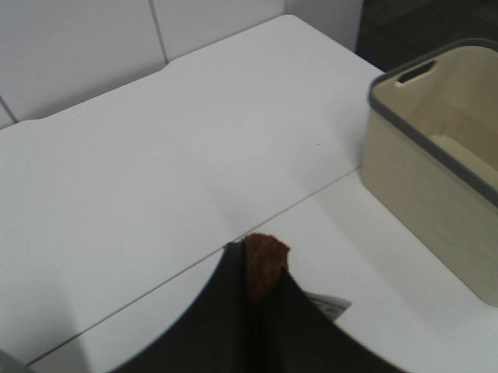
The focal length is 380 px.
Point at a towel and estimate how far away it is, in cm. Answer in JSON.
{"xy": [264, 272], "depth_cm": 9.6}
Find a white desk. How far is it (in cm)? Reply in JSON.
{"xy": [156, 163], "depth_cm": 82.2}
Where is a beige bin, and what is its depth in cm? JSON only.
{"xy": [436, 179], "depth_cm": 53.8}
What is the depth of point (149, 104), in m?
0.957
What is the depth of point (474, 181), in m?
0.473
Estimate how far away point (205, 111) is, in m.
0.919
